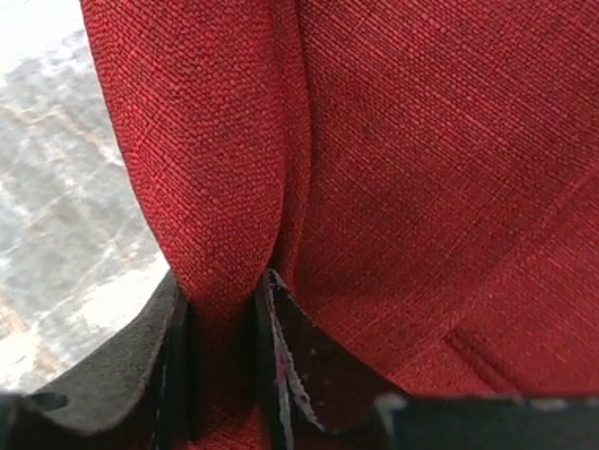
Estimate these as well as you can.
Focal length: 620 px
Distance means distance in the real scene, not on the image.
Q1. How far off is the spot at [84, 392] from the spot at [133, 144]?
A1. Close to 5.5 cm.

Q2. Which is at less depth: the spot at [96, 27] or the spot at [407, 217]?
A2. The spot at [96, 27] is the nearer one.

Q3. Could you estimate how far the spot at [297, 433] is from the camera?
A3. 8.2 cm or so.

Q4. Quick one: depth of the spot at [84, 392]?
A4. Its depth is about 7.7 cm.

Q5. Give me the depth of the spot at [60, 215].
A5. Its depth is about 15.4 cm.

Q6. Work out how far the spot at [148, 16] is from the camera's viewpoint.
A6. Looks like 10.6 cm.

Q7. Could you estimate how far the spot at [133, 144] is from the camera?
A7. It's 11.7 cm away.

